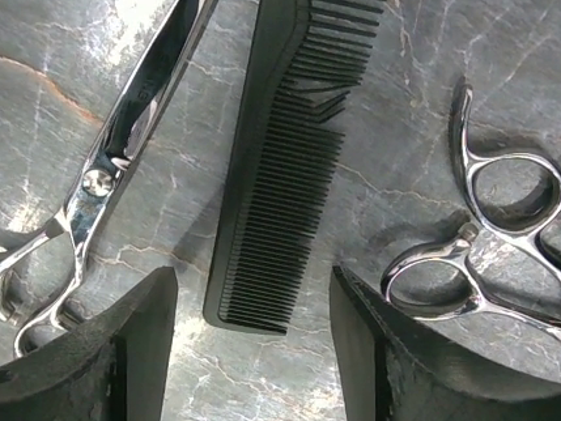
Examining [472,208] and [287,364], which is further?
[287,364]

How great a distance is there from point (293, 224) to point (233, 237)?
0.018 meters

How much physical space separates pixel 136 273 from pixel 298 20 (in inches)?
3.49

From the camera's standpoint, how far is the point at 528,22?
117mm

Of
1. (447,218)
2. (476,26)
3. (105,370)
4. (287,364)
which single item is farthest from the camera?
(287,364)

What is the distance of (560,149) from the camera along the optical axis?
0.131m

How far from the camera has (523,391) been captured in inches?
2.51

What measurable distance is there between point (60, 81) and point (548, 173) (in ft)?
0.418

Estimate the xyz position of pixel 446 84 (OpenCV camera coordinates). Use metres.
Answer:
(0.040, -0.030, 0.124)

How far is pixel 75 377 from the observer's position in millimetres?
73

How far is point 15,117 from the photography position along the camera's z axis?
0.134m

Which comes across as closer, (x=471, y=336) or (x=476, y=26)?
(x=476, y=26)

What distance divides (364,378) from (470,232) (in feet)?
0.190

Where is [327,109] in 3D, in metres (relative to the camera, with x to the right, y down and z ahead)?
(0.012, -0.025, 0.129)

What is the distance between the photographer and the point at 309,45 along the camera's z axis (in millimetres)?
121

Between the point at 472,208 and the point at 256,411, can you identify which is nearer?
the point at 472,208

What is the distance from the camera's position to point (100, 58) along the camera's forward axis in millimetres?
125

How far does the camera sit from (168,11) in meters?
0.119

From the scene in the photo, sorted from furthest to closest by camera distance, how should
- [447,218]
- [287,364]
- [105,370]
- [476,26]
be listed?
[287,364]
[447,218]
[476,26]
[105,370]

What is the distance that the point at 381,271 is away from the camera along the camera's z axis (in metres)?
0.151

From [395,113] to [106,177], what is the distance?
0.259ft

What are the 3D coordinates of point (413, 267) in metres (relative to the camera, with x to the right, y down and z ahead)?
(0.038, 0.016, 0.150)
